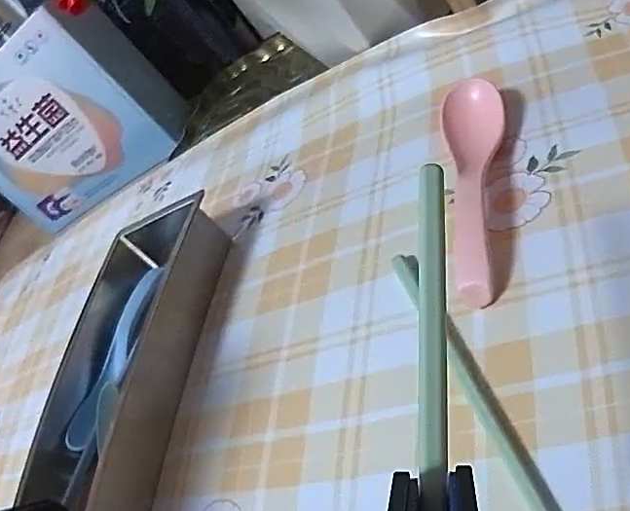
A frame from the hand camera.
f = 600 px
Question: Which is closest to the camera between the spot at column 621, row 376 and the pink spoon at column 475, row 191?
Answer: Going with the spot at column 621, row 376.

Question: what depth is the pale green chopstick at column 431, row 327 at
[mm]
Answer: Close to 147 millimetres.

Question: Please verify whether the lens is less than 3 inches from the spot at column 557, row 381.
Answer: no

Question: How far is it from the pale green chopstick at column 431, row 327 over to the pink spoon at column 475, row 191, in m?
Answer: About 0.138 metres.

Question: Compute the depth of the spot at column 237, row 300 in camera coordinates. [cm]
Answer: Roughly 35.7 centimetres from the viewpoint.

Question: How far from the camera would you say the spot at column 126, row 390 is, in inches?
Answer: Roughly 11.7 inches from the viewpoint.

